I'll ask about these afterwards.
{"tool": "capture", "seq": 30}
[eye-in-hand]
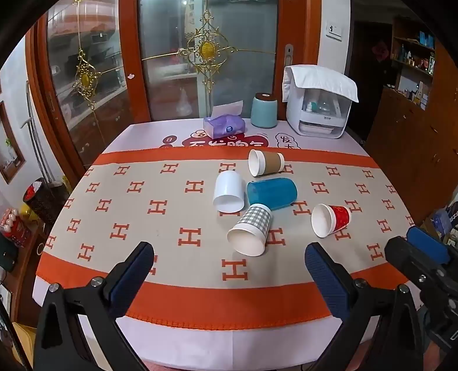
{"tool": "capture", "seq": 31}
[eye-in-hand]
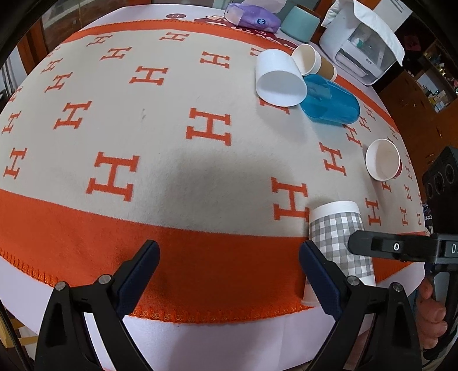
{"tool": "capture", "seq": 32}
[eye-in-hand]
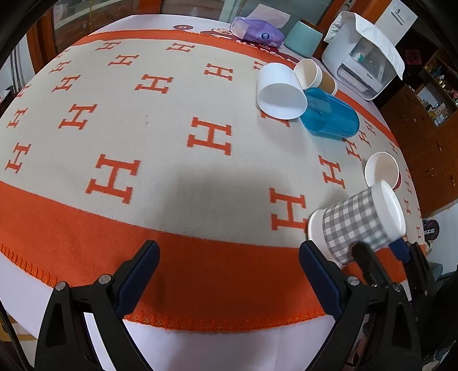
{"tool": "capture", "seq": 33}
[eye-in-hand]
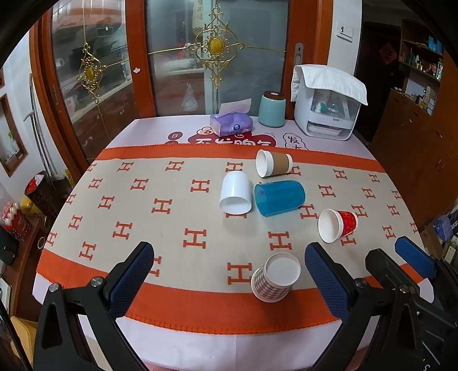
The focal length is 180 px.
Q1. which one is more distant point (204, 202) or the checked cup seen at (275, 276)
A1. Point (204, 202).

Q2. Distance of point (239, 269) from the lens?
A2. Roughly 29.9 cm.

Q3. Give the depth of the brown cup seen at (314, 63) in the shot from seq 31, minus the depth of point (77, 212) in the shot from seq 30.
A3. -13.8 cm.

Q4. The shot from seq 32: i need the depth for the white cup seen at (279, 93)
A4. Roughly 19.7 cm.

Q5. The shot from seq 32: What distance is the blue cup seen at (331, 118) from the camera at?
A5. Roughly 20.7 cm.

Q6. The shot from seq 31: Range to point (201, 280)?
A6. Roughly 12.4 cm.

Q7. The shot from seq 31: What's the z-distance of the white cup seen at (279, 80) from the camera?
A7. Roughly 18.5 cm.

